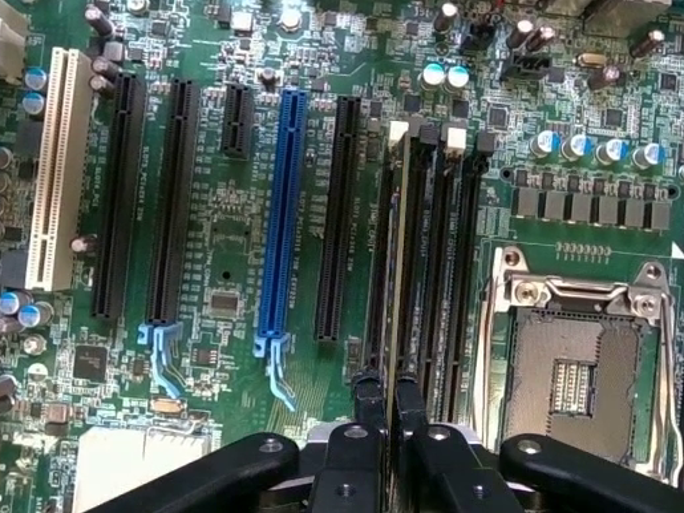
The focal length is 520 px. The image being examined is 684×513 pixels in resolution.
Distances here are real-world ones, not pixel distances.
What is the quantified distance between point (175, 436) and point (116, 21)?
0.517ft

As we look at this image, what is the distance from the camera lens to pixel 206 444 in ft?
0.63

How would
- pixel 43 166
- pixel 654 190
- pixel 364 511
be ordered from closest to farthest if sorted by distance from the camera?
pixel 364 511
pixel 43 166
pixel 654 190

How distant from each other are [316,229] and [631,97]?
13.3 cm

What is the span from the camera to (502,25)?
19.9 centimetres

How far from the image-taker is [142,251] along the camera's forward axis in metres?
0.20

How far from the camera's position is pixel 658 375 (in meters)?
0.20

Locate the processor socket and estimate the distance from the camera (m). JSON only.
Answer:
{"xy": [578, 372], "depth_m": 0.198}

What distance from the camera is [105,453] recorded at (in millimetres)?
185

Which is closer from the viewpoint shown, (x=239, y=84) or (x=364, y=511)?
(x=364, y=511)

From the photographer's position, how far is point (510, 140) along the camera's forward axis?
7.86 inches

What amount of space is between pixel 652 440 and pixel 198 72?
0.22 m

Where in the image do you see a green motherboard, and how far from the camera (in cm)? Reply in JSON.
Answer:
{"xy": [225, 254], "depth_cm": 19.7}

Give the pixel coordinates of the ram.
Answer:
[393,254]

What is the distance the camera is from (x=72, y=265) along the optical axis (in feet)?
0.63

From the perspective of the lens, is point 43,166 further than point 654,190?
No

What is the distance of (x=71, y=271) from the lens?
192 millimetres

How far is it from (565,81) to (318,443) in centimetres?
16.6

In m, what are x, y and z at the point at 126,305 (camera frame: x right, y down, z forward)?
(-0.081, 0.018, 0.196)

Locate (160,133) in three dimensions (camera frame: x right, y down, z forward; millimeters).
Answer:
(-69, -46, 196)
